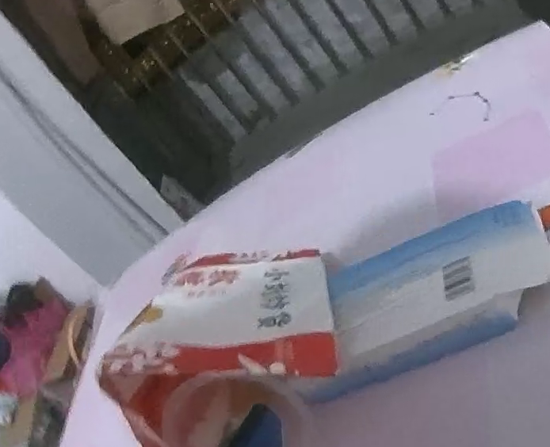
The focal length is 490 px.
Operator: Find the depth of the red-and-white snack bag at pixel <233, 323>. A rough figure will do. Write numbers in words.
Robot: twenty-five centimetres
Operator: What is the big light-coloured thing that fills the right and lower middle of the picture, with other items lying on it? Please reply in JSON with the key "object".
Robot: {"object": "tabletop"}
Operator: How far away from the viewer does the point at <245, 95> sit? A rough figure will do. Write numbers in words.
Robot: two hundred fifty centimetres
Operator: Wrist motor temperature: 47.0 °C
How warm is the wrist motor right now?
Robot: 47.0 °C
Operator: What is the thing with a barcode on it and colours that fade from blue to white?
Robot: A carton or package
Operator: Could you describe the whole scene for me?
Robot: A pale pinkish tabletop holds some packaging with Chinese writing and a barcode, along with a clear round item near the bottom edge. Behind the table is a darker area with a row of slanted bars, and a clutter of colourful things sits at the lower left. The picture is tilted and a bit blurry.
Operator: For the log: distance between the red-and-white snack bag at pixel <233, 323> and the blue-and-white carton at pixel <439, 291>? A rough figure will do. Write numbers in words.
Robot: eleven centimetres
